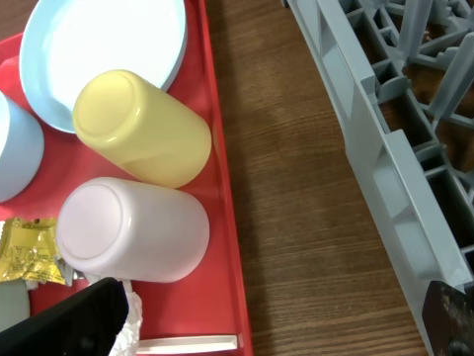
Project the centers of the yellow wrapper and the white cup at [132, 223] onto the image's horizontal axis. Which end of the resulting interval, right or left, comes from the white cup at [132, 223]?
Right
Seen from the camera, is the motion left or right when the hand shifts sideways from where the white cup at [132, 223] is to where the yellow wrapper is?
Left
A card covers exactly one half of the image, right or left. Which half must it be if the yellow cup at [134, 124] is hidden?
Left
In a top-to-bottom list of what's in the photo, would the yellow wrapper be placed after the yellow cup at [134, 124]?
Yes
